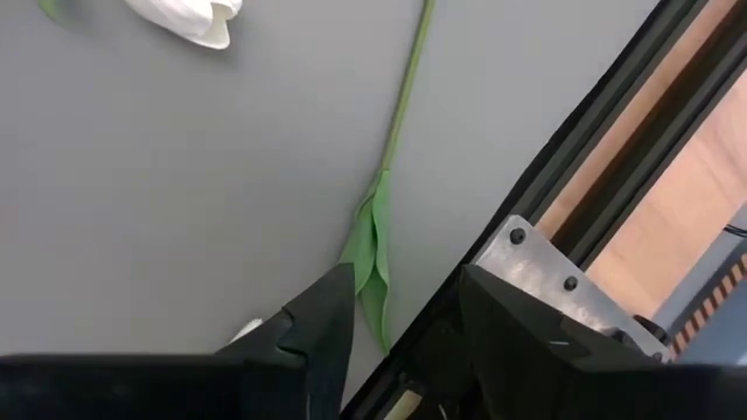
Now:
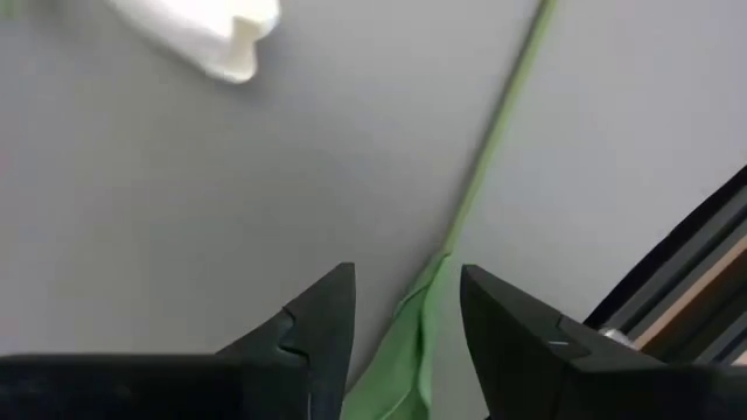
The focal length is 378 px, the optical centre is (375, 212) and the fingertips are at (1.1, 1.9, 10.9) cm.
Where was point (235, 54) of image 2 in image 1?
[214, 30]
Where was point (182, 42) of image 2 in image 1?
[177, 23]
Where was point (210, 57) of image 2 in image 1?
[196, 34]
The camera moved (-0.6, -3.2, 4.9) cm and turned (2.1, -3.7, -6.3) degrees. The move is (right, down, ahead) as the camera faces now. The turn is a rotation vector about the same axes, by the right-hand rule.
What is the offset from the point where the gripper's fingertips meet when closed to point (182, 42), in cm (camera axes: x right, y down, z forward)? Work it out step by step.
Match in image 1: (177, 23)
Lens distortion: small
With the camera's turn undone = (177, 23) rotated by (-2.1, 3.7, 6.3) degrees = (230, 27)
Disparity in x = 230 − 182 = 48 px
Pixels from centre = 230 − 375 = -145 px
Depth = (focal length × move right − pixels from centre × move ahead) / disparity = (378 × (-0.6) − (-145) × 4.9) / 48 = (-226.8 − (-710.5)) / 48 = 483.7 / 48 = 10.1 cm
Right of the camera = (x − centre x) × depth / focal length = (182 − 375) × 10.1 / 378 = -5.2 cm
Down from the camera = (y − centre y) × depth / focal length = (42 − 212) × 10.1 / 378 = -4.5 cm
Offset = (right, down, depth) − fingertips = (-5.2, -4.5, 10.1) − (1.1, 1.9, 10.9) = (-6.3, -6.4, -0.8) cm
Is that point where the fingertips would close? no
